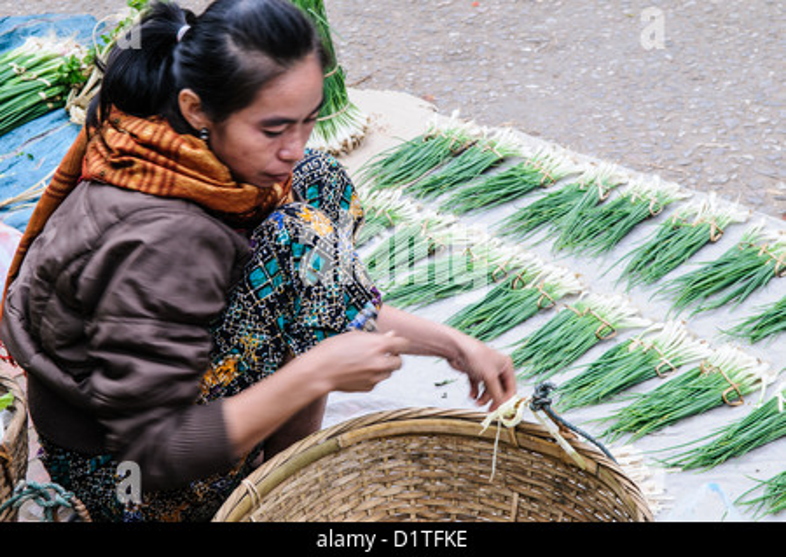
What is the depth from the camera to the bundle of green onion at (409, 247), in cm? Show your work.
Opposite edges: (368, 272), (446, 225)
Real span parallel to the image plane ≈ 31.7 cm
Span in pixels = √((446 - 368)² + (272 - 225)²) = 91 px
Focal length ≈ 890 px
Distance = focal length · real span / span in pixels = 890 · 31.7 / 91 = 310.0 cm
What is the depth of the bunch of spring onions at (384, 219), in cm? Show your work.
Opposite edges: (363, 211), (416, 211)
Real span parallel to the image plane ≈ 19.4 cm
Span in pixels = 416 - 363 = 53 px
Distance = focal length · real span / span in pixels = 890 · 19.4 / 53 = 325.8 cm
